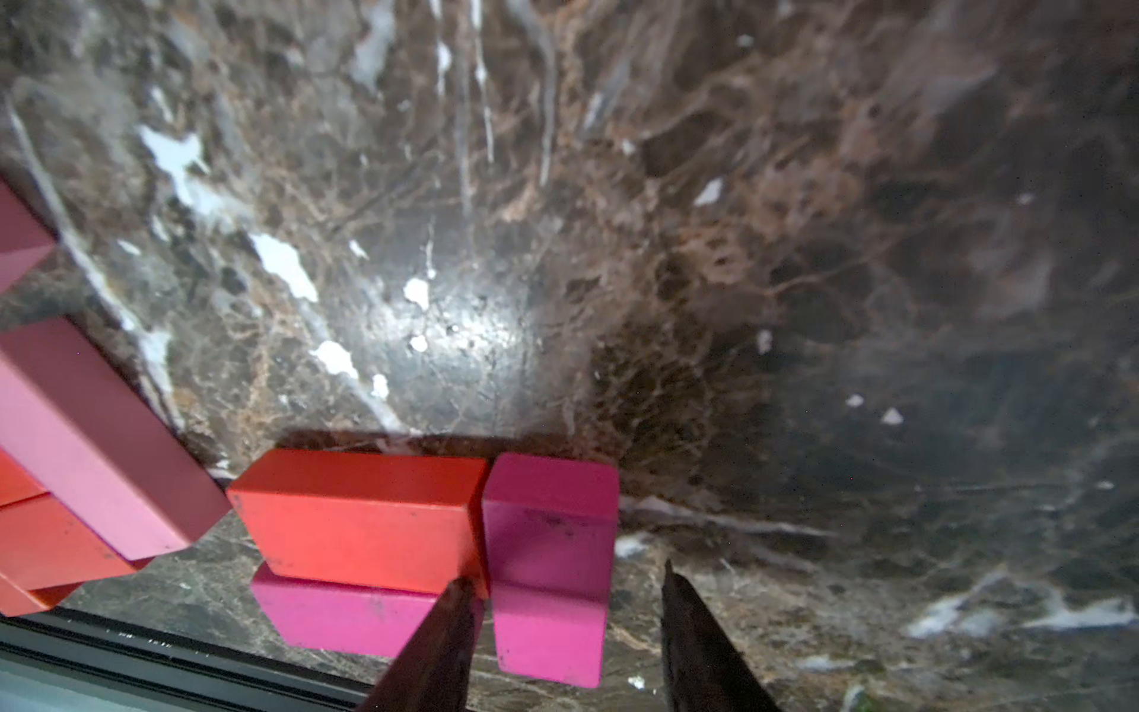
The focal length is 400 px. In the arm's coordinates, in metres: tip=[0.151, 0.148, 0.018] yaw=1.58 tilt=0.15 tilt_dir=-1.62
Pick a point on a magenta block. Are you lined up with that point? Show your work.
Magenta block: at (547, 542)
Where the gripper would land: (567, 593)
Offset right in the picture ≈ -0.004 m
Offset up in the picture ≈ 0.020 m
Picture right, in the arm's axes = (cos(yaw), sin(yaw)) = (cos(1.58), sin(1.58)) = (-0.009, 1.000)
Picture up, in the arm's axes = (-sin(yaw), cos(yaw)) = (-1.000, -0.009)
Move = offset right × picture right + offset up × picture up = -0.004 × (-0.009, 1.000) + 0.020 × (-1.000, -0.009) = (-0.020, -0.004) m
New position = tip + move = (0.151, 0.148) + (-0.020, -0.004) = (0.131, 0.144) m
Distance to move = √((-0.020)² + (-0.004)²) = 0.02040 m
Lined up (within 0.02 m)? 0.02040 ≥ 0.02, so no
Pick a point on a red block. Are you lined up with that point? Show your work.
Red block: at (364, 518)
Where the gripper would land: (567, 593)
Offset right in the picture ≈ -0.046 m
Offset up in the picture ≈ 0.019 m
Picture right, in the arm's axes = (cos(yaw), sin(yaw)) = (cos(1.58), sin(1.58)) = (-0.009, 1.000)
Picture up, in the arm's axes = (-sin(yaw), cos(yaw)) = (-1.000, -0.009)
Move = offset right × picture right + offset up × picture up = -0.046 × (-0.009, 1.000) + 0.019 × (-1.000, -0.009) = (-0.019, -0.046) m
New position = tip + move = (0.151, 0.148) + (-0.019, -0.046) = (0.132, 0.102) m
Distance to move = √((-0.019)² + (-0.046)²) = 0.050 m
Lined up (within 0.02 m)? 0.050 ≥ 0.02, so no
